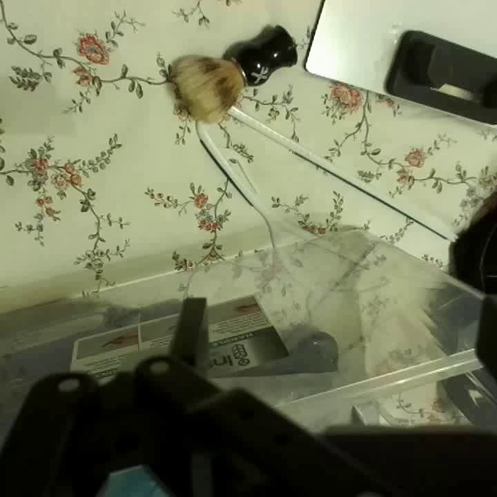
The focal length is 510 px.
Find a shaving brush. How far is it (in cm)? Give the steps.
Location: (210, 78)
Opposite edges: (178, 97), (296, 54)
Size in the image = √((296 − 178)² + (97 − 54)²) = 126 px
Actual size ≈ 11.2 cm
Depth = focal length × actual size ÷ size in the image = 510 × 11.2 ÷ 126 = 45.3 cm
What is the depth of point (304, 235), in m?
0.55
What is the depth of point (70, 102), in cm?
43.4
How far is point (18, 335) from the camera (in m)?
0.46
